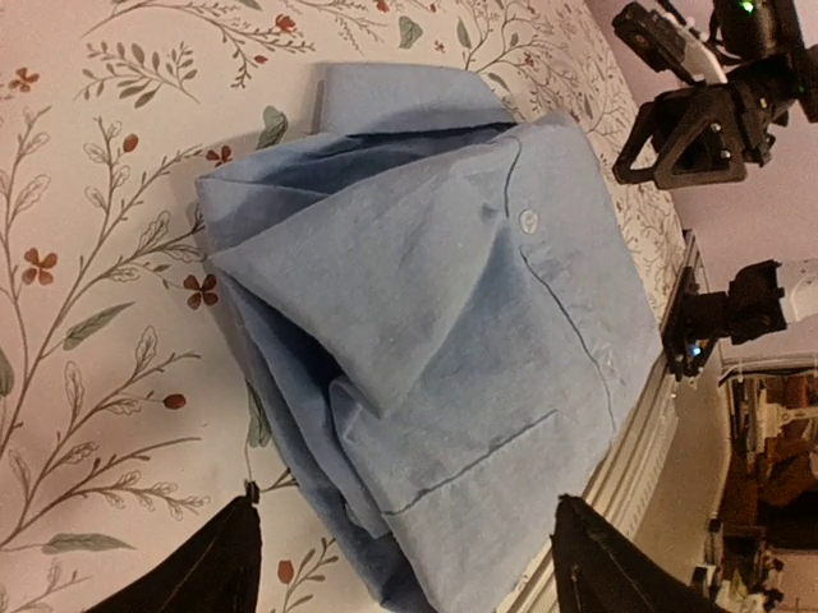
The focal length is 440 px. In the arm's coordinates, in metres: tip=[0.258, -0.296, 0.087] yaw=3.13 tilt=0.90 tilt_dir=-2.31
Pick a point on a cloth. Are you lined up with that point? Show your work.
Cloth: pixel (422, 258)
Where the gripper would land if lowered vertically: (269, 462)
Offset right in the image ≈ 0.025 m
Offset up in the image ≈ 0.072 m
Image right, in the arm's axes = (cos(yaw), sin(yaw)) = (cos(3.13), sin(3.13)) = (-1.000, 0.012)
Image up, in the arm's axes = (-sin(yaw), cos(yaw)) = (-0.012, -1.000)
Move = offset right × image right + offset up × image up = 0.025 × (-1.000, 0.012) + 0.072 × (-0.012, -1.000) = (-0.026, -0.072) m
Target = tip + move = (0.258, -0.296) + (-0.026, -0.072) = (0.232, -0.368) m
Distance to move = √((-0.026)² + (-0.072)²) = 0.077 m
Lined up (within 0.02 m)? 0.077 ≥ 0.02, so no
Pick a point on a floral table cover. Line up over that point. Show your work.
Floral table cover: pixel (134, 428)
Where the gripper would land if lowered vertically: (269, 462)
Offset right in the image ≈ -0.053 m
Offset up in the image ≈ 0.013 m
Image right, in the arm's axes = (cos(yaw), sin(yaw)) = (cos(3.13), sin(3.13)) = (-1.000, 0.012)
Image up, in the arm's axes = (-sin(yaw), cos(yaw)) = (-0.012, -1.000)
Move = offset right × image right + offset up × image up = -0.053 × (-1.000, 0.012) + 0.013 × (-0.012, -1.000) = (0.053, -0.014) m
Target = tip + move = (0.258, -0.296) + (0.053, -0.014) = (0.311, -0.310) m
Distance to move = √(0.053² + (-0.014)²) = 0.055 m
Lined up already (within 0.02 m)? 0.055 ≥ 0.02, so no
